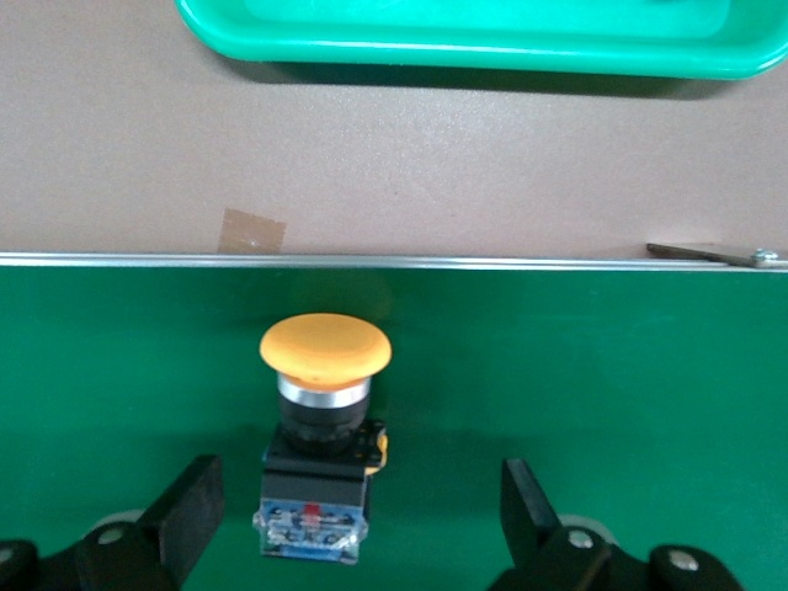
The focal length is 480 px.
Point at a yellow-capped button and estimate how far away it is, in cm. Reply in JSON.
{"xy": [324, 351], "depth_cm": 14.2}
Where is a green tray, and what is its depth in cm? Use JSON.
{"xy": [729, 40], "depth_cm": 19.6}
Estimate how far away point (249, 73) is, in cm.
20.9
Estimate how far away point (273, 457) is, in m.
0.14
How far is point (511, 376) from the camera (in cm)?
16.7
